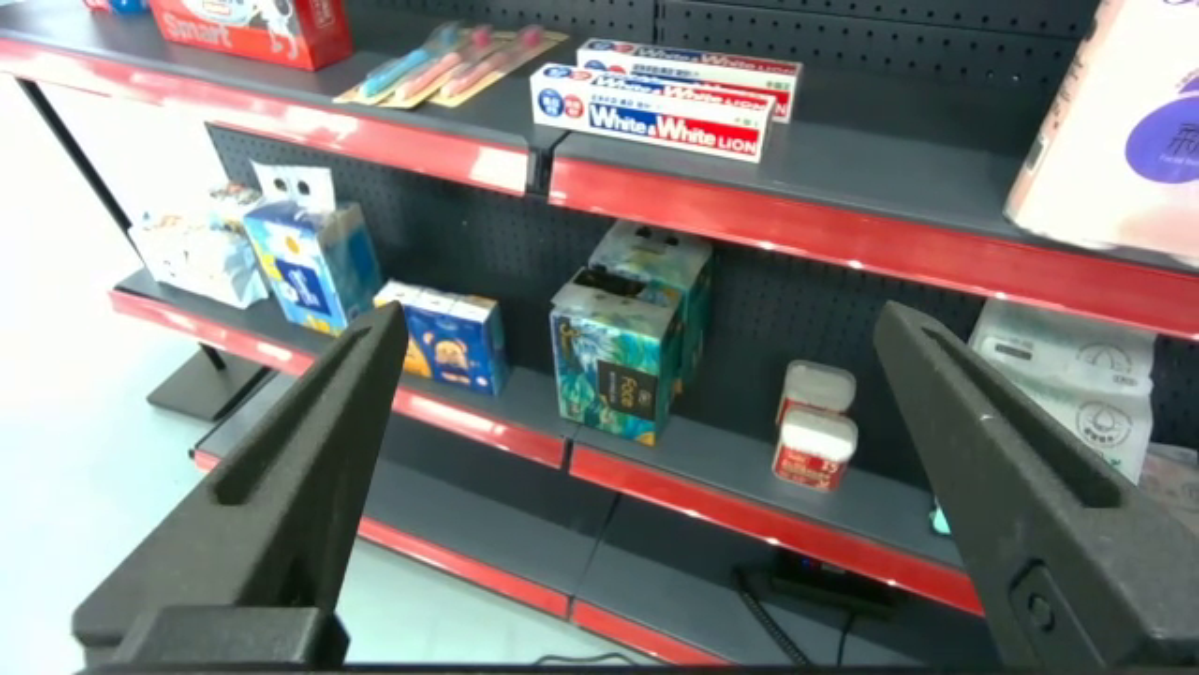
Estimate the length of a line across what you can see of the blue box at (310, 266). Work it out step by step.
True span ≈ 14.0 cm
Edge pixels: (271, 279), (371, 248)
Span in the image = √((371 - 271)² + (279 - 248)²) = 105 px
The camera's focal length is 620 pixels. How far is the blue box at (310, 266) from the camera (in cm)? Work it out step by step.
Depth = focal length × true span / span in the image = 620 × 14.0 / 105 = 82.7 cm
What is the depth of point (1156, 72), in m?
0.350
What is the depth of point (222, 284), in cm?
89.8
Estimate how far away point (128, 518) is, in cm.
111.9
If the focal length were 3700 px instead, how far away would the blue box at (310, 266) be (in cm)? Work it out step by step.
Depth = focal length × true span / span in the image = 3700 × 14.0 / 105 = 493.3 cm
